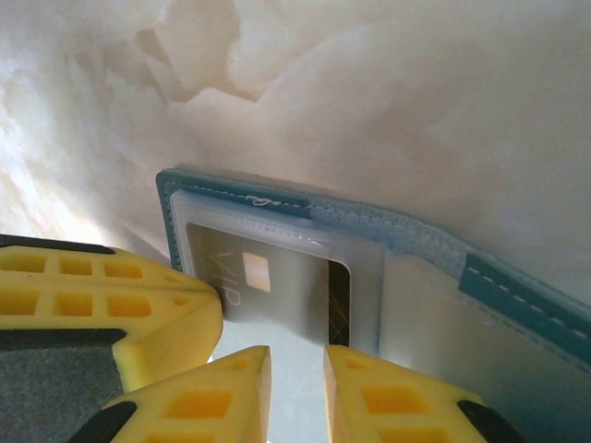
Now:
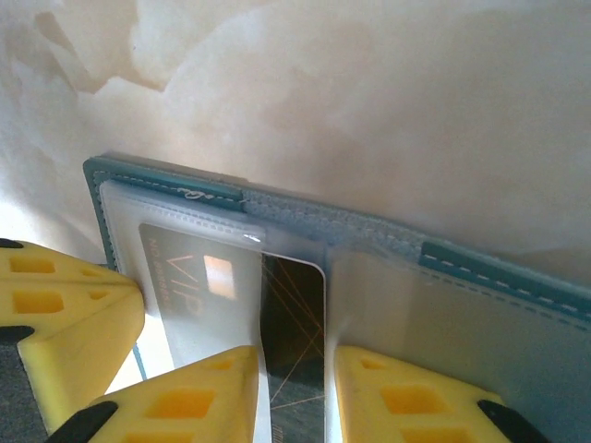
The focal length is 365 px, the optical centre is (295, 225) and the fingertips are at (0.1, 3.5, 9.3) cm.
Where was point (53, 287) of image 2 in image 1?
[141, 292]
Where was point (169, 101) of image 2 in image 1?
[262, 111]
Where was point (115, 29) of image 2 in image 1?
[215, 45]
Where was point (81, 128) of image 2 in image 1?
[168, 135]
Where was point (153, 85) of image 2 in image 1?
[247, 96]
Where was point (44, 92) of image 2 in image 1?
[135, 101]
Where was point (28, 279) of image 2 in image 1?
[119, 283]
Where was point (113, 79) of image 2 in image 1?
[206, 90]
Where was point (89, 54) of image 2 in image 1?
[185, 67]
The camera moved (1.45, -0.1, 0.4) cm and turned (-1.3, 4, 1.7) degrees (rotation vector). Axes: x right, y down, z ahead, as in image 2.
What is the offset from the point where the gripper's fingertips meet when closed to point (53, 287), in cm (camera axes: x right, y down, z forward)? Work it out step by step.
Same point in image 1: (141, 292)
Lens distortion: small
Corrected for the turn = (141, 292) rotated by (1.3, -4, -1.7) degrees = (113, 291)
Disparity in x = 113 - 53 = 60 px
Pixels from centre = 113 - 295 = -182 px
Depth = (focal length * move right - pixels from centre * move ahead) / disparity = (365 * 1.45 - (-182) * 0.4) / 60 = (529.25 - (-72.8)) / 60 = 602.05 / 60 = 10.0 cm
Right of the camera = (x - centre x) * depth / focal length = (53 - 295) * 10.0 / 365 = -6.6 cm
Down from the camera = (y - centre y) * depth / focal length = (287 - 225) * 10.0 / 365 = 1.7 cm
Offset = (right, down, depth) - fingertips = (-6.6, 1.7, 10.0) - (0.1, 3.5, 9.3) = (-6.7, -1.8, 0.7) cm
Would the fingertips close on that exact spot? no
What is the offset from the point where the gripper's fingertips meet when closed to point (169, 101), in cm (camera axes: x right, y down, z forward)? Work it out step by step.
Same point in image 1: (262, 111)
Lens distortion: small
Corrected for the turn = (262, 111) rotated by (1.3, -4, -1.7) degrees = (232, 102)
Disparity in x = 232 - 169 = 63 px
Pixels from centre = 232 - 295 = -63 px
Depth = (focal length * move right - pixels from centre * move ahead) / disparity = (365 * 1.45 - (-63) * 0.4) / 63 = (529.25 - (-25.2)) / 63 = 554.45 / 63 = 8.8 cm
Right of the camera = (x - centre x) * depth / focal length = (169 - 295) * 8.8 / 365 = -3.0 cm
Down from the camera = (y - centre y) * depth / focal length = (101 - 225) * 8.8 / 365 = -3.0 cm
Offset = (right, down, depth) - fingertips = (-3.0, -3.0, 8.8) - (0.1, 3.5, 9.3) = (-3.1, -6.5, -0.5) cm
Would the fingertips close on that exact spot? no
